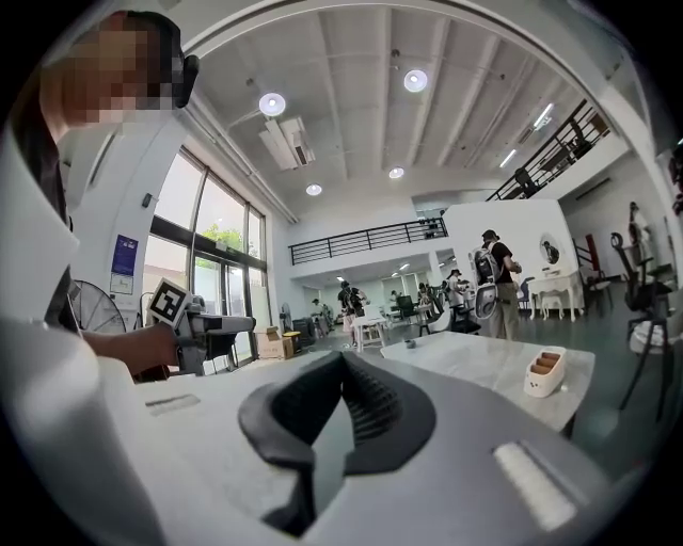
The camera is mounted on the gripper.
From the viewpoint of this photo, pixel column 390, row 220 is 615.8 cm away.
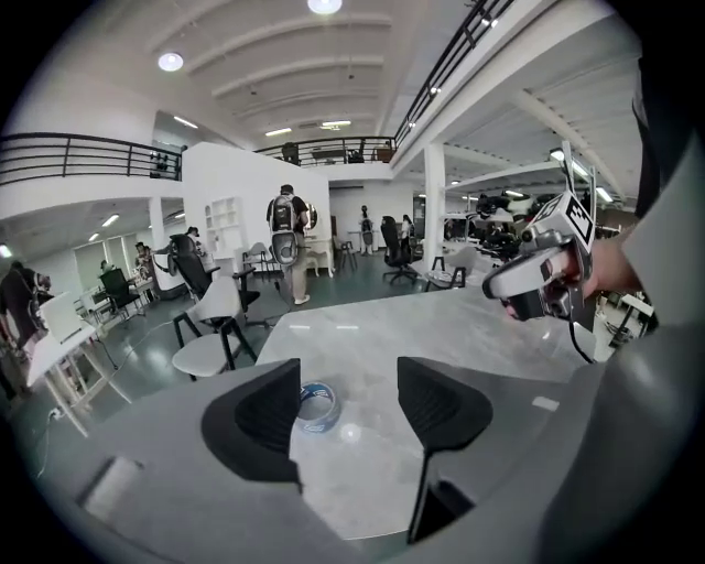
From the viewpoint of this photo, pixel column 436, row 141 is 208.6 cm away.
